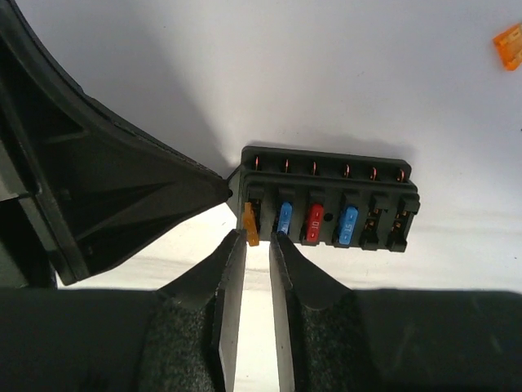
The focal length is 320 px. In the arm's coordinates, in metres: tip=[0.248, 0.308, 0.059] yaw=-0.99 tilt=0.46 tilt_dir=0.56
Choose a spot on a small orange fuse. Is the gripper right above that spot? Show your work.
Small orange fuse: at (249, 218)
Spot straight below the gripper: (251, 228)
Error right in the picture ≈ -0.002 m
Error up in the picture ≈ 0.005 m
Picture right, in the arm's axes = (cos(yaw), sin(yaw)) = (cos(-0.99), sin(-0.99)) = (0.549, -0.836)
Picture up, in the arm's axes = (-sin(yaw), cos(yaw)) = (0.836, 0.549)
Move = error right * picture right + error up * picture up = -0.002 * (0.549, -0.836) + 0.005 * (0.836, 0.549) = (0.003, 0.004) m
New position = tip + move = (0.248, 0.308) + (0.003, 0.004) = (0.251, 0.312) m
Length of the move = sqrt(0.003^2 + 0.004^2) = 0.005 m
Lined up (within 0.02 m)? 0.005 < 0.02, so yes
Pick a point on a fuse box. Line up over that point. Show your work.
Fuse box: at (339, 200)
Spot straight below the gripper: (251, 228)
Error right in the picture ≈ 0.044 m
Error up in the picture ≈ 0.009 m
Picture right, in the arm's axes = (cos(yaw), sin(yaw)) = (cos(-0.99), sin(-0.99)) = (0.549, -0.836)
Picture up, in the arm's axes = (-sin(yaw), cos(yaw)) = (0.836, 0.549)
Move = error right * picture right + error up * picture up = 0.044 * (0.549, -0.836) + 0.009 * (0.836, 0.549) = (0.032, -0.032) m
New position = tip + move = (0.248, 0.308) + (0.032, -0.032) = (0.280, 0.276) m
Length of the move = sqrt(0.032^2 + (-0.032)^2) = 0.045 m
Lined up before the move (within 0.02 m)? 0.045 >= 0.02, so no
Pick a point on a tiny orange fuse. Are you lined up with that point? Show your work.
Tiny orange fuse: at (508, 42)
Spot straight below the gripper: (251, 228)
Error right in the picture ≈ 0.125 m
Error up in the picture ≈ 0.083 m
Picture right, in the arm's axes = (cos(yaw), sin(yaw)) = (cos(-0.99), sin(-0.99)) = (0.549, -0.836)
Picture up, in the arm's axes = (-sin(yaw), cos(yaw)) = (0.836, 0.549)
Move = error right * picture right + error up * picture up = 0.125 * (0.549, -0.836) + 0.083 * (0.836, 0.549) = (0.138, -0.059) m
New position = tip + move = (0.248, 0.308) + (0.138, -0.059) = (0.386, 0.249) m
Length of the move = sqrt(0.138^2 + (-0.059)^2) = 0.150 m
Lined up (within 0.02 m)? 0.150 >= 0.02, so no
